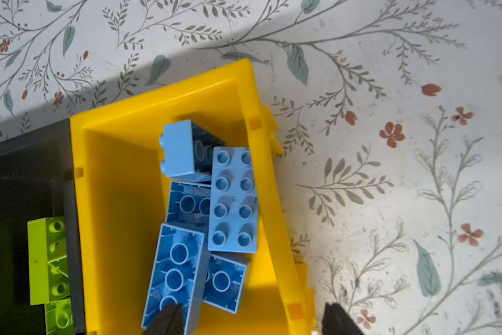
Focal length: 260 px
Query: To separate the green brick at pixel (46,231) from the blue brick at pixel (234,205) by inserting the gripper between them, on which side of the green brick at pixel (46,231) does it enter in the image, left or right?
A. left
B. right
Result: B.
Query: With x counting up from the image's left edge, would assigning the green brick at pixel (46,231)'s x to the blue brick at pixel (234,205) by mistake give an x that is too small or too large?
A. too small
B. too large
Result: A.
